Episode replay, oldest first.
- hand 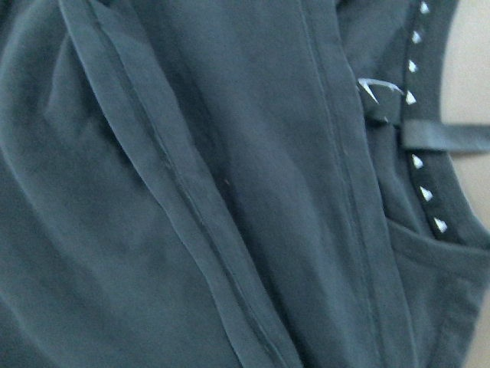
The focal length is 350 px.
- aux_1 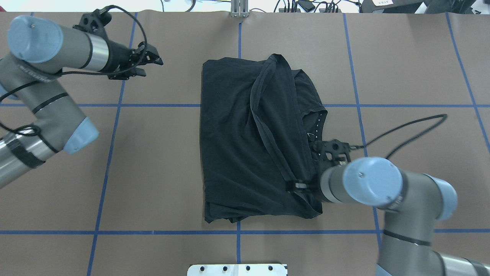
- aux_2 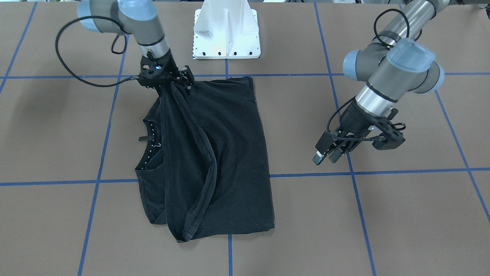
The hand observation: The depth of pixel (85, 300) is 19.3 centimeters.
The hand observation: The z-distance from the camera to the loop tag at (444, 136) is 20.8 centimeters.
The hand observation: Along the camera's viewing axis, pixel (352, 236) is 20.2 centimeters out.
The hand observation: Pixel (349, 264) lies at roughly 20.0 centimeters from the camera.
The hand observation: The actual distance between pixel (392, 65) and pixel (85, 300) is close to 22.8 centimeters.
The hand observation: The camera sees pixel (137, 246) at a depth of 19.7 centimeters.
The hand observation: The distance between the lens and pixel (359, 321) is 19.4 centimeters.
